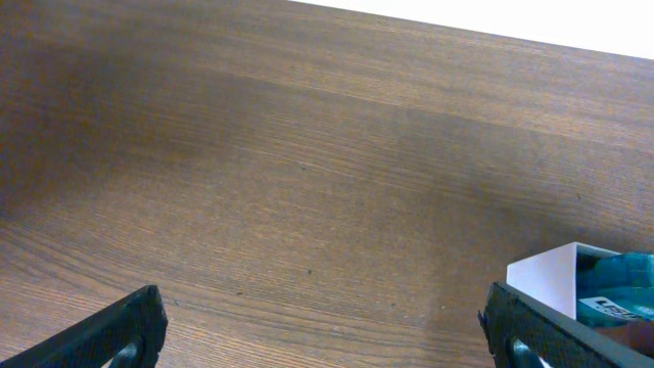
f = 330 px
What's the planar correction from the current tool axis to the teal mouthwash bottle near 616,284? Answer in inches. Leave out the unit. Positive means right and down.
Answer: [7.2, 3.0]
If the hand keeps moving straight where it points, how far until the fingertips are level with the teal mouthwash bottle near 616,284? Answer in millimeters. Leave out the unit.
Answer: 89
